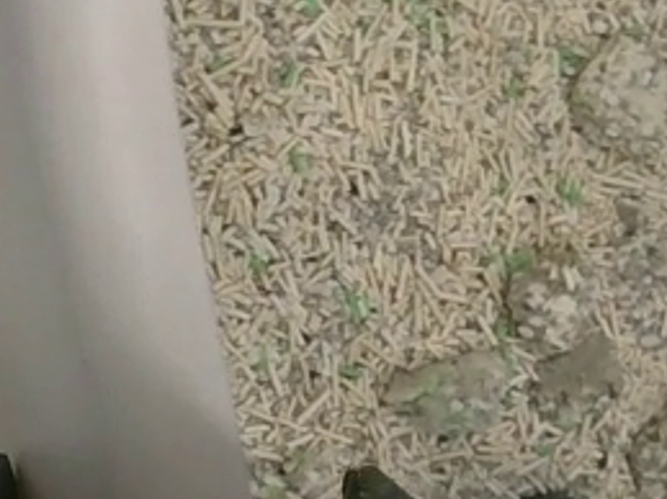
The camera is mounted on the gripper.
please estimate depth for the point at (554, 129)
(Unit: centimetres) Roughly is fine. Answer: 26 cm
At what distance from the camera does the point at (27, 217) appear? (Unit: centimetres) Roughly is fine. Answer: 11 cm
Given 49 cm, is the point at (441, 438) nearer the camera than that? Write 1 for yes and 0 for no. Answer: 1
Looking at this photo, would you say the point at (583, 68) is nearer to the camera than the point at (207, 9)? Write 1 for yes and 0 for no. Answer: 0
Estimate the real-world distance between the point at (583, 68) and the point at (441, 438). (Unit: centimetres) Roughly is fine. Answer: 10 cm
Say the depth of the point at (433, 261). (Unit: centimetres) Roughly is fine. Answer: 25 cm
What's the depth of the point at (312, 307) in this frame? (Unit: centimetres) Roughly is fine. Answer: 24 cm
